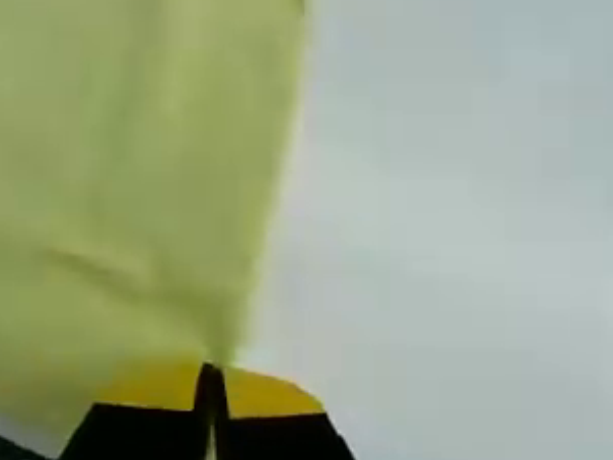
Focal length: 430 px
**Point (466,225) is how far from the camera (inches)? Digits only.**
6.1

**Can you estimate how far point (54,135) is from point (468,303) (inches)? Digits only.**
6.1

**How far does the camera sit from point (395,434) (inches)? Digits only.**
5.4

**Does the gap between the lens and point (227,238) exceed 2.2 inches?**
Yes

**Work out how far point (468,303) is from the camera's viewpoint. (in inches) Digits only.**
6.0

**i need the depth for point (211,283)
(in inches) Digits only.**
4.9

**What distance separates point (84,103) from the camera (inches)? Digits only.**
4.7

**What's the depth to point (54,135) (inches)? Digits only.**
4.5

